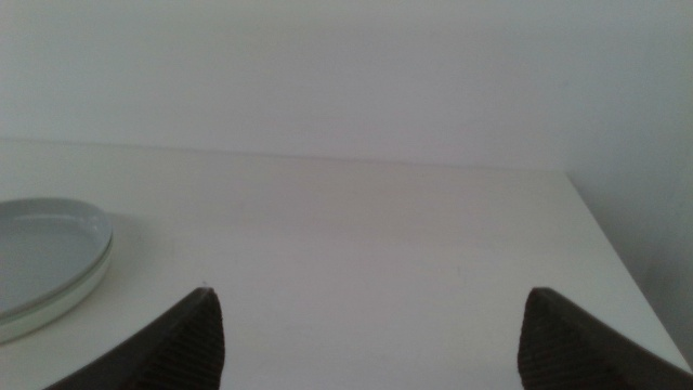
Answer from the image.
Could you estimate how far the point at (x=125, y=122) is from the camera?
approx. 25.5 inches

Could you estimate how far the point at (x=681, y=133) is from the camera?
approx. 23.8 inches

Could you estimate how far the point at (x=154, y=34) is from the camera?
approx. 23.2 inches

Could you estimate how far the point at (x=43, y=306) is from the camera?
approx. 14.1 inches

